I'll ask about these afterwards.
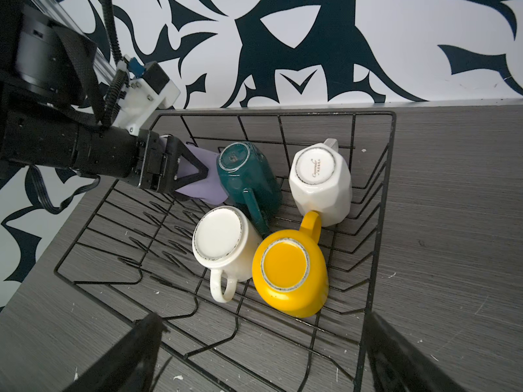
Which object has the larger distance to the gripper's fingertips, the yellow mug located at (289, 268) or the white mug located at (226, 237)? white mug
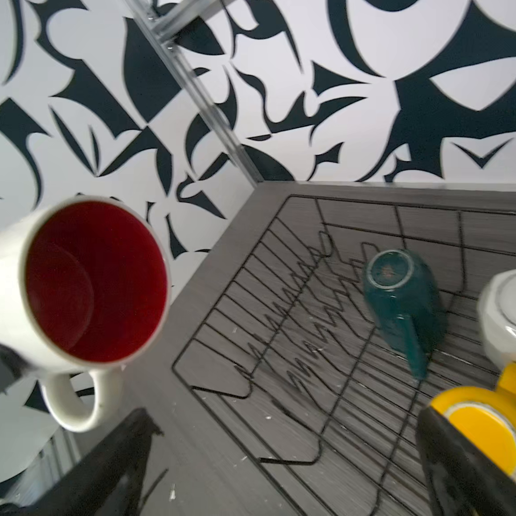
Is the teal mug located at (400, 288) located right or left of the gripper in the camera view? right
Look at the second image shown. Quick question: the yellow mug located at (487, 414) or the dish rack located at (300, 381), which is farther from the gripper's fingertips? dish rack
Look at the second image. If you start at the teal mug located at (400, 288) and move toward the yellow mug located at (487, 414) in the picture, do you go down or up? down
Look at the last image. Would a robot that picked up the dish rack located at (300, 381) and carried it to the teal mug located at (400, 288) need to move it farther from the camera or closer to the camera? closer
